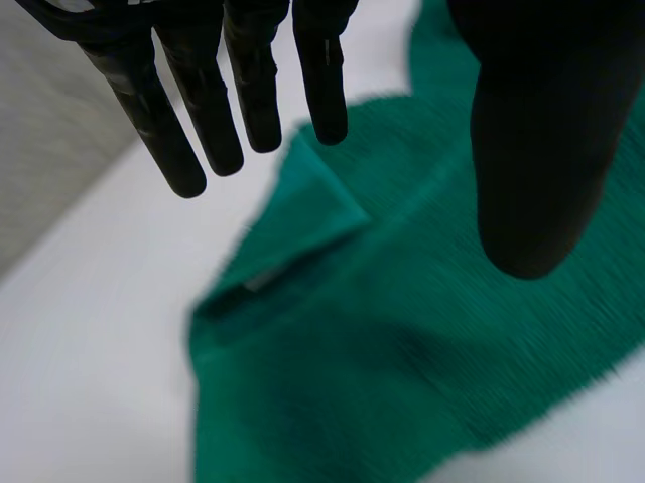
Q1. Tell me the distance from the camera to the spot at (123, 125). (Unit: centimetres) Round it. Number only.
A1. 60

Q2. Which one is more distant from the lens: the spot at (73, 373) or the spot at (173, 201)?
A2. spot at (173, 201)

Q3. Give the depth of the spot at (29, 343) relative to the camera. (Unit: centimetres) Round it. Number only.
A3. 36

